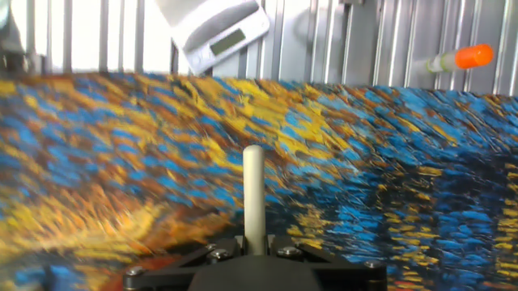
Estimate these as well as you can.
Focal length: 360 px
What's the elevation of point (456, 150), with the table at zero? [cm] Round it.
0 cm
